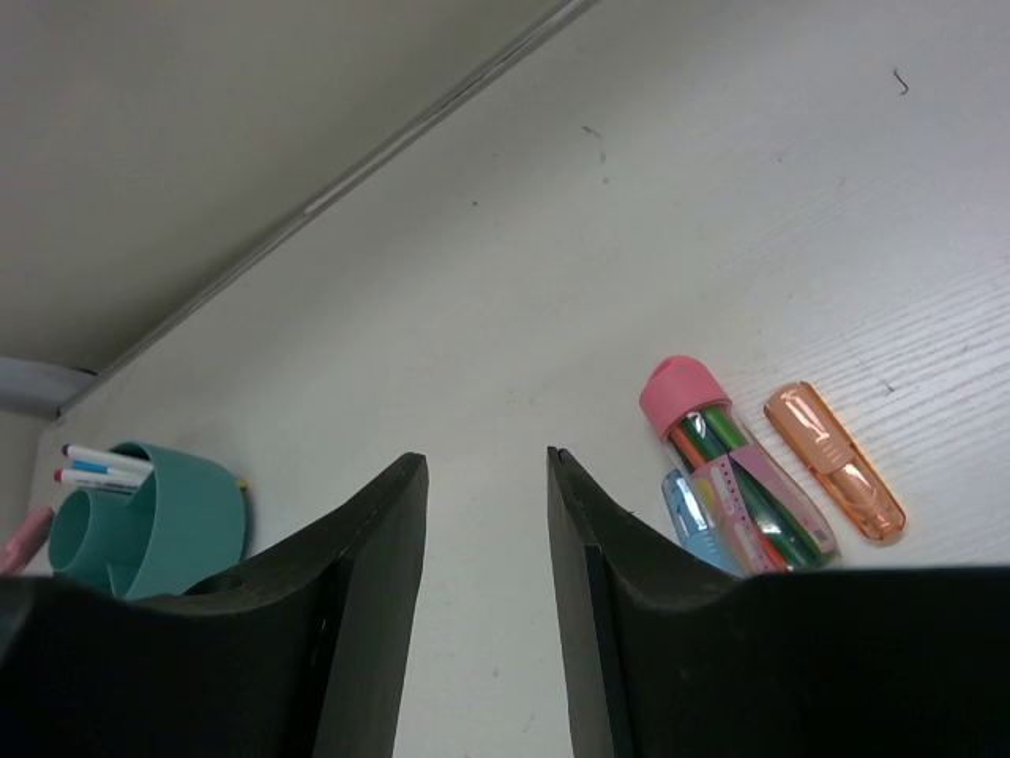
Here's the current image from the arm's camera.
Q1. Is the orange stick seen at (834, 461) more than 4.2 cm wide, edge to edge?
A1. nope

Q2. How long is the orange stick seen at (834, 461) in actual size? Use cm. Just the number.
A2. 8.6

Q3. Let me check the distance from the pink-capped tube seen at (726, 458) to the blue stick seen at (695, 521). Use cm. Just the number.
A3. 4.4

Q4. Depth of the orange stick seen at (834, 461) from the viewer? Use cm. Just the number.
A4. 29.6

